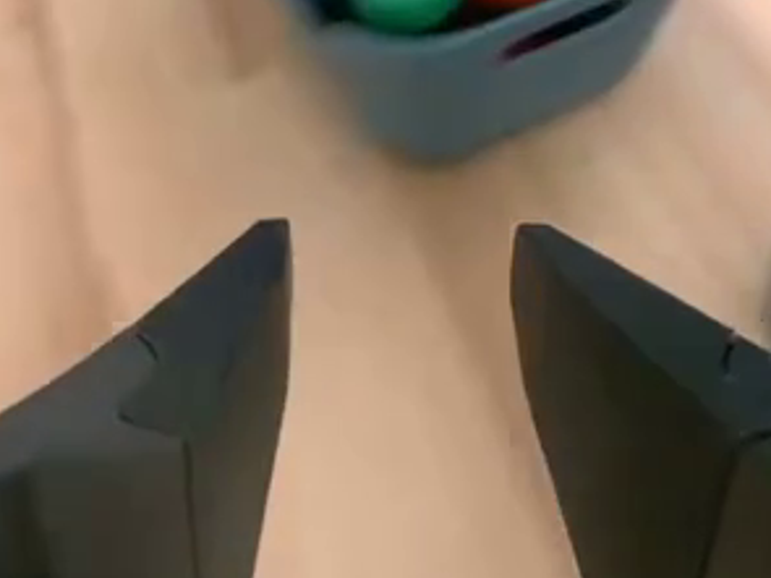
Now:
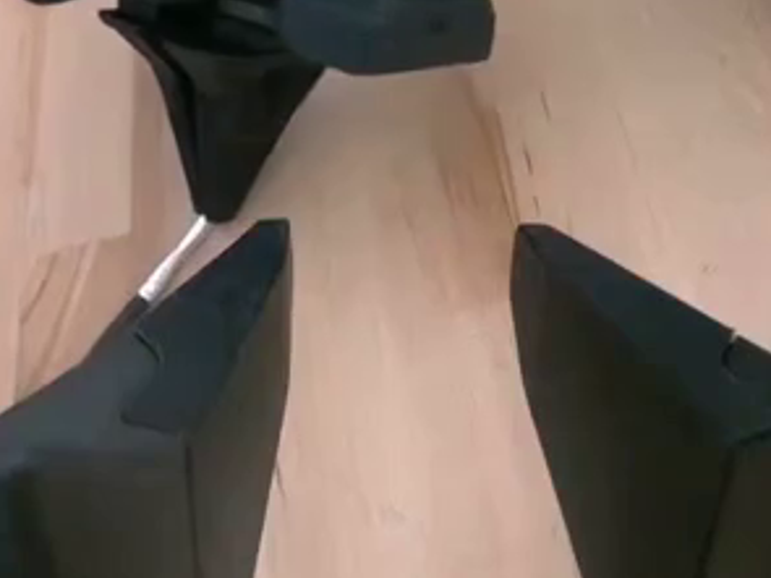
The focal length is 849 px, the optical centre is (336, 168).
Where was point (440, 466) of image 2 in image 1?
out of view
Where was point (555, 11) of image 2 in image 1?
[167, 173]
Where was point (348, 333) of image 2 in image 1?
out of view
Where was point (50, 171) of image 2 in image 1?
out of view
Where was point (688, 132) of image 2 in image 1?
hidden
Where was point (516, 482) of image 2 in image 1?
out of view
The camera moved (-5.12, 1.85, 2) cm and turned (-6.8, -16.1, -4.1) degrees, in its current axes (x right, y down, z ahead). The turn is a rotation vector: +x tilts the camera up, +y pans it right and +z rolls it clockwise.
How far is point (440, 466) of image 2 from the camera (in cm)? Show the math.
In image 1: out of view, so can't triangulate
Depth: about 24.6 cm
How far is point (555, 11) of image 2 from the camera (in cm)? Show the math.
In image 1: (167, 173)
Lens distortion: small
Corrected for the turn = (167, 173) rotated by (6.8, 16.1, 4.1) degrees = (411, 68)
Parallax in x = 411 - 555 = -144 px
Pixels from centre = 411 - 336 = 75 px
Depth = (focal length * move right - pixels from centre * move ahead) / parallax = (849 * (-5.12) - 75 * 2) / (-144) = (-4346.88 - 150) / (-144) = -4496.88 / (-144) = 31.2 cm
